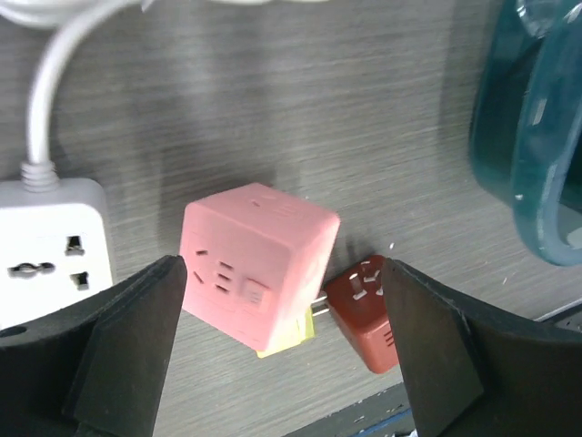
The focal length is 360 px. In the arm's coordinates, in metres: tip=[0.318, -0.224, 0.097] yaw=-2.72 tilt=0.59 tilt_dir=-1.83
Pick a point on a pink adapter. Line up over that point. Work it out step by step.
Pink adapter: pixel (257, 243)
Where the gripper would land: (280, 260)
Error right in the picture ~ -0.007 m
Error up in the picture ~ 0.004 m
Picture right, in the arm's axes = (cos(yaw), sin(yaw)) = (cos(-2.72), sin(-2.72)) = (-0.912, -0.409)
Picture up, in the arm's axes = (-sin(yaw), cos(yaw)) = (0.409, -0.912)
Move = error right * picture right + error up * picture up = -0.007 * (-0.912, -0.409) + 0.004 * (0.409, -0.912) = (0.008, -0.001) m
Goal = tip + move = (0.318, -0.224) + (0.008, -0.001) = (0.326, -0.225) m
Length of the move = sqrt(0.008**2 + (-0.001)**2) = 0.008 m
Lined up already (within 0.02 m)? 0.008 < 0.02, so yes
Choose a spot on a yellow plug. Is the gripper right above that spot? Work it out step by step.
Yellow plug: pixel (302, 330)
Where the gripper would land: (280, 260)
Error right in the picture ~ 0.037 m
Error up in the picture ~ -0.094 m
Picture right, in the arm's axes = (cos(yaw), sin(yaw)) = (cos(-2.72), sin(-2.72)) = (-0.912, -0.409)
Picture up, in the arm's axes = (-sin(yaw), cos(yaw)) = (0.409, -0.912)
Move = error right * picture right + error up * picture up = 0.037 * (-0.912, -0.409) + (-0.094) * (0.409, -0.912) = (-0.072, 0.071) m
Goal = tip + move = (0.318, -0.224) + (-0.072, 0.071) = (0.246, -0.153) m
Length of the move = sqrt((-0.072)**2 + 0.071**2) = 0.101 m
Lined up (within 0.02 m)? 0.101 >= 0.02, so no
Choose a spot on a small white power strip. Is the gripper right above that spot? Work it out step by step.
Small white power strip: pixel (55, 264)
Where the gripper would land: (280, 260)
Error right in the picture ~ -0.091 m
Error up in the picture ~ -0.007 m
Picture right, in the arm's axes = (cos(yaw), sin(yaw)) = (cos(-2.72), sin(-2.72)) = (-0.912, -0.409)
Picture up, in the arm's axes = (-sin(yaw), cos(yaw)) = (0.409, -0.912)
Move = error right * picture right + error up * picture up = -0.091 * (-0.912, -0.409) + (-0.007) * (0.409, -0.912) = (0.080, 0.044) m
Goal = tip + move = (0.318, -0.224) + (0.080, 0.044) = (0.398, -0.180) m
Length of the move = sqrt(0.080**2 + 0.044**2) = 0.091 m
Lined up (within 0.02 m)? 0.091 >= 0.02, so no
